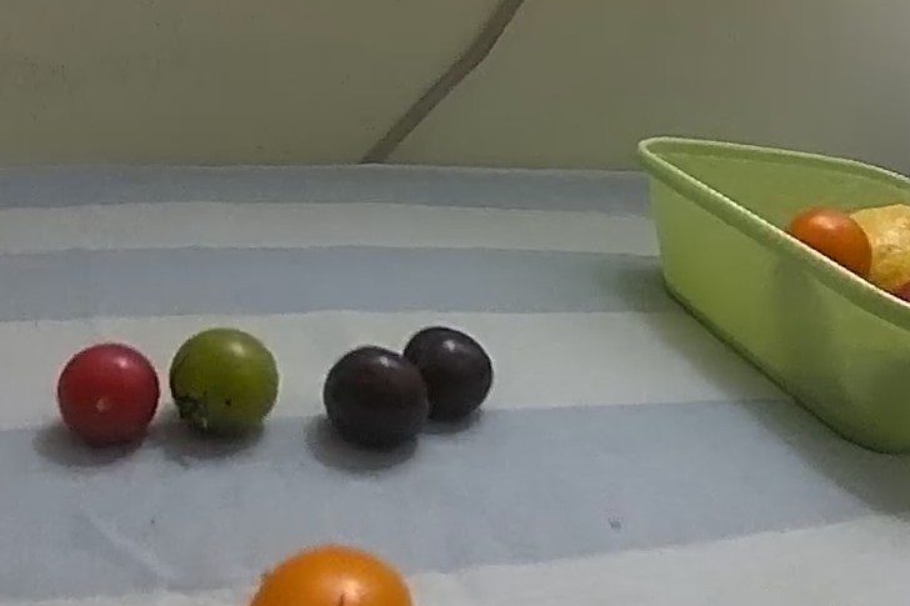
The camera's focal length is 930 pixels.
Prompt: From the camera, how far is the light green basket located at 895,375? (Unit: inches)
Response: 9.6 inches.

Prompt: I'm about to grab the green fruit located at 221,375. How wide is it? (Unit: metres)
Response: 0.027 metres.

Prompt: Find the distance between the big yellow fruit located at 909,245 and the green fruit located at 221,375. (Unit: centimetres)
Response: 22.9 centimetres.

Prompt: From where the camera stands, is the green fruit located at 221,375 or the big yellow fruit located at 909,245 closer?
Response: The green fruit.

